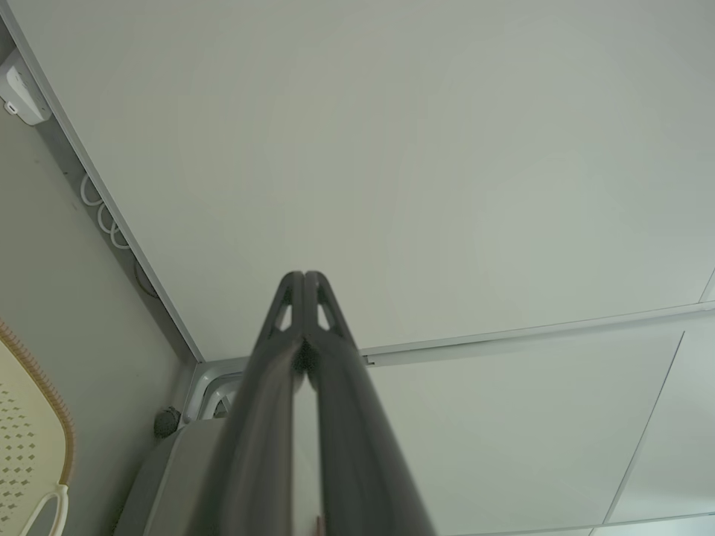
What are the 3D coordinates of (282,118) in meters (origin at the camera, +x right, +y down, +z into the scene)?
(-0.120, -0.241, 0.569)

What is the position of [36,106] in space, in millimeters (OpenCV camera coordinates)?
(-529, -269, 523)

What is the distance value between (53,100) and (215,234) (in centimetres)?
34.2

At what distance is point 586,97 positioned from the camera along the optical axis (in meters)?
0.59

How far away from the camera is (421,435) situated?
113.4cm

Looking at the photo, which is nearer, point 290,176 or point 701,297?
point 290,176

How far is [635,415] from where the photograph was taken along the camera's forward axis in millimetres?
1106

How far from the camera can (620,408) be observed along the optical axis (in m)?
1.08

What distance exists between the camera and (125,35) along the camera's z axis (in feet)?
1.56

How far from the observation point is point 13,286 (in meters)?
0.48

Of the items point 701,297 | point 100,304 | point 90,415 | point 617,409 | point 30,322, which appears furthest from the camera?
point 617,409

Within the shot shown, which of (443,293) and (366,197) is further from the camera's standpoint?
(443,293)

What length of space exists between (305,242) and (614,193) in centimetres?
56.9

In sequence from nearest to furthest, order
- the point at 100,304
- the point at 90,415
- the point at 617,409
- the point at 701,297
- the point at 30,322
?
the point at 30,322 < the point at 90,415 < the point at 100,304 < the point at 701,297 < the point at 617,409

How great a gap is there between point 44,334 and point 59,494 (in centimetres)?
28.2

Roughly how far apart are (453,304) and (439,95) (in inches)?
17.24

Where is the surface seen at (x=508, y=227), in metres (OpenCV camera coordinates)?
(0.281, -0.077, 0.721)

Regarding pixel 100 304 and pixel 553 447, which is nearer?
pixel 100 304

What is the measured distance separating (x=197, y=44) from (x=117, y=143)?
0.22 meters

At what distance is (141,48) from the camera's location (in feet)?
1.60

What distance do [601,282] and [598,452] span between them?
2.365 ft

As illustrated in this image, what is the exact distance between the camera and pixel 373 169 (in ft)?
2.07

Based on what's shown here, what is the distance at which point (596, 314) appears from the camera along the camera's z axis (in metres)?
0.88
